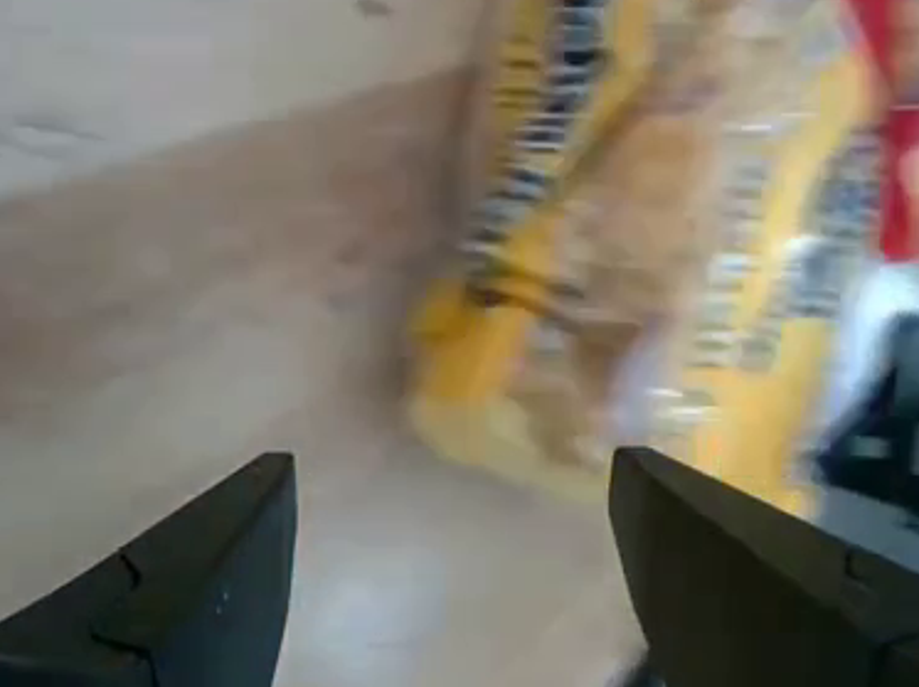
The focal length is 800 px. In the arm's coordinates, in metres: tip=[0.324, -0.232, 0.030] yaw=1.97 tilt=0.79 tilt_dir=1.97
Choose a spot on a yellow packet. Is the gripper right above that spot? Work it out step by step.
Yellow packet: pixel (663, 205)
Where the gripper would land: (286, 400)
Offset right in the image: about 0.058 m
Offset up in the image: about 0.030 m
Image right, in the arm's axes = (cos(yaw), sin(yaw)) = (cos(1.97), sin(1.97)) = (-0.389, 0.921)
Image up, in the arm's axes = (-sin(yaw), cos(yaw)) = (-0.921, -0.389)
Move = offset right * image right + offset up * image up = 0.058 * (-0.389, 0.921) + 0.030 * (-0.921, -0.389) = (-0.050, 0.042) m
Target = tip + move = (0.324, -0.232) + (-0.050, 0.042) = (0.274, -0.190) m
Length of the move = sqrt((-0.050)^2 + 0.042^2) = 0.065 m
Lined up (within 0.02 m)? 0.065 >= 0.02, so no
